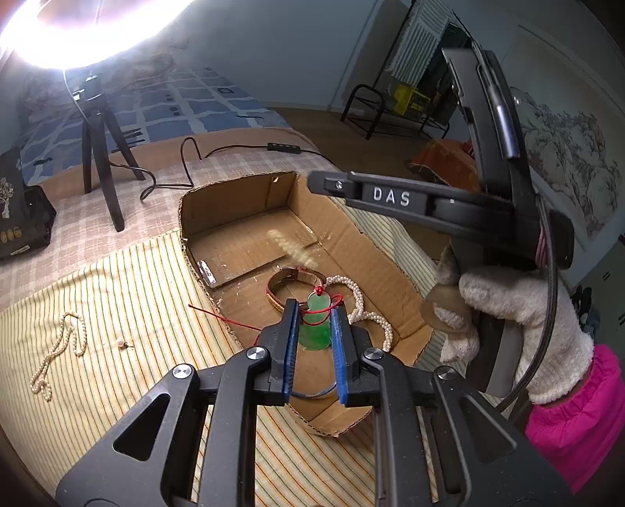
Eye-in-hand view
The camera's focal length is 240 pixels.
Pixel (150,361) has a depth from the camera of 6.5 in.
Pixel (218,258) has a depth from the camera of 9.9 in.
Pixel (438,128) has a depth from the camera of 97.2 in.
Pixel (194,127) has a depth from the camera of 18.8 in.
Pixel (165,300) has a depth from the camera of 8.1 in.
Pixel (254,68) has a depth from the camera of 50.4 in.
